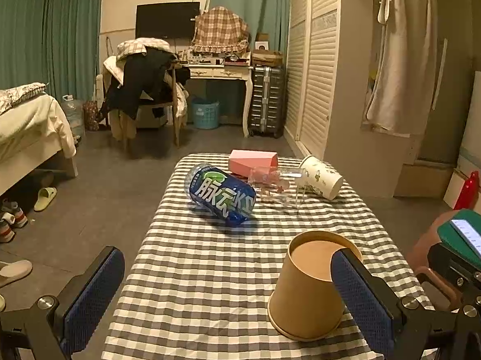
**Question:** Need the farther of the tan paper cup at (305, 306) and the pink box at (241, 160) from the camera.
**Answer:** the pink box

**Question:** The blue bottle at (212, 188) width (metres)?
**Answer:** 0.064m

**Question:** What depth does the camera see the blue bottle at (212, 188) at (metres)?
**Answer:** 0.387m

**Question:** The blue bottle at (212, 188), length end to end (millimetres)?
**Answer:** 124mm

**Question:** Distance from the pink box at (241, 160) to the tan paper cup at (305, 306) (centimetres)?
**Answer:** 36.3cm

